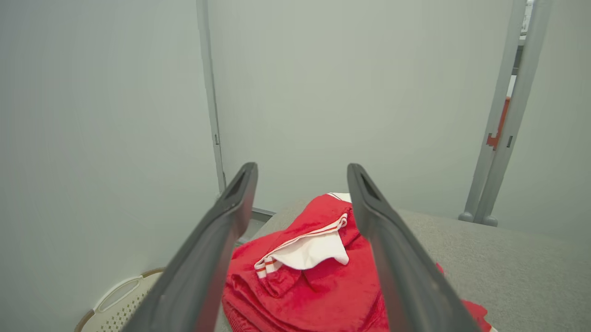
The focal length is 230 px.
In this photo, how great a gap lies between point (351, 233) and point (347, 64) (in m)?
0.563

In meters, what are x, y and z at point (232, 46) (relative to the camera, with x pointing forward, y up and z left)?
(0.843, 0.426, 0.234)

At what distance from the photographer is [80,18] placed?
1.272ft

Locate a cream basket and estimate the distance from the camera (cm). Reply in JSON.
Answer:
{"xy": [116, 299], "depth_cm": 54.8}

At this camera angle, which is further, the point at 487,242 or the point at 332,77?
the point at 332,77

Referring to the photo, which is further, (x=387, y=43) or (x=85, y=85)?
(x=387, y=43)

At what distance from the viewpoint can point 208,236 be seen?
2.72 inches

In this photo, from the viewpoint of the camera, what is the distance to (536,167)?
60.8cm

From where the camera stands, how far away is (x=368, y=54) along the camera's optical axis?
685 mm

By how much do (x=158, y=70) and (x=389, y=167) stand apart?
72.8 cm

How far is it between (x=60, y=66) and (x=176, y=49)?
0.823 feet

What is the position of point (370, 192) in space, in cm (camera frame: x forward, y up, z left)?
(9.0, -1.3, -3.0)

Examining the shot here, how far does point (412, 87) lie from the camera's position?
667mm

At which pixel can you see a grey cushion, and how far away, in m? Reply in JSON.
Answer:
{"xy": [508, 263], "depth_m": 0.331}

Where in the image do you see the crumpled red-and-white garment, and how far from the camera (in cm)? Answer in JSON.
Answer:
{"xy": [318, 286], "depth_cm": 27.9}

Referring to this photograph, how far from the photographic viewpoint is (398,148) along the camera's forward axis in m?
0.733

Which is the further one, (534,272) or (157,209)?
(157,209)

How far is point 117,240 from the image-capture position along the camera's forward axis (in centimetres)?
52.7

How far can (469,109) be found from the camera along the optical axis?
0.628 metres

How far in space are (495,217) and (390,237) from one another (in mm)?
873
